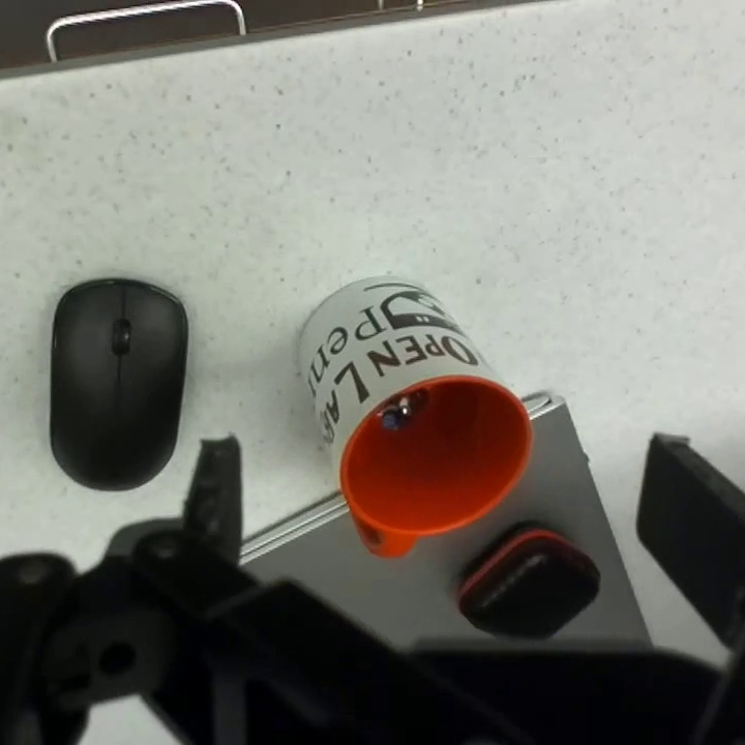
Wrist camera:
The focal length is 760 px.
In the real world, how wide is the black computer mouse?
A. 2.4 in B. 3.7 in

A. 2.4 in

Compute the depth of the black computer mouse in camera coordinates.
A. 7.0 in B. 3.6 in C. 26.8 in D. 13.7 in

D. 13.7 in

